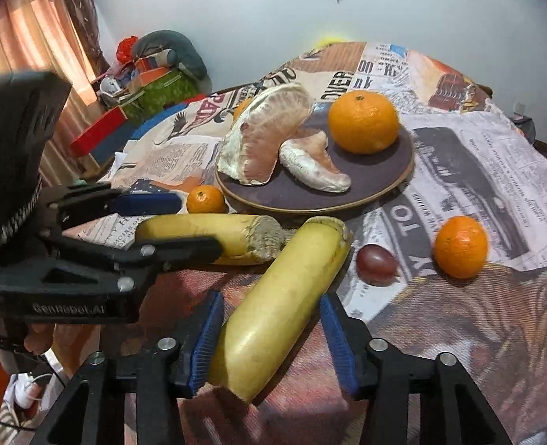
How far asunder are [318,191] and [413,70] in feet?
1.541

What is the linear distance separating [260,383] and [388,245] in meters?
0.111

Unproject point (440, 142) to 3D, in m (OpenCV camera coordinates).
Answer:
(0.173, -0.086, 0.201)

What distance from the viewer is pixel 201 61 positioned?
4.404 ft

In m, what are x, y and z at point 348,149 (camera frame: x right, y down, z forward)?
(0.068, -0.068, 0.210)

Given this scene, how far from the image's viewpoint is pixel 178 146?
1.010ft

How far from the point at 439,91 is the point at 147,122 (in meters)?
1.054

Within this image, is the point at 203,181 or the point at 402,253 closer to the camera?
the point at 402,253

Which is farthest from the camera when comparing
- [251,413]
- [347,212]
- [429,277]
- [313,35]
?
[313,35]

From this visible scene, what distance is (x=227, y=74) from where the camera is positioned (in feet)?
4.758

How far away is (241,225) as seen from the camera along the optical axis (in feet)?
0.480

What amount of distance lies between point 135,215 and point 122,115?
109.5cm

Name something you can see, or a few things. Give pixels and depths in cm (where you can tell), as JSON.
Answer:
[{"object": "tablecloth", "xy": [487, 166]}, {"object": "glossy dark red grape", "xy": [377, 263], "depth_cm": 12.6}]

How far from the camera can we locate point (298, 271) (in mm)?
117

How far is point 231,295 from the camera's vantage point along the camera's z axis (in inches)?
5.72

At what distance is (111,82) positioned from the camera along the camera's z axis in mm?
1320

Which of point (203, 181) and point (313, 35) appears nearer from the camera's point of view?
point (203, 181)

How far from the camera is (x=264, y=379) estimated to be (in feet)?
0.293
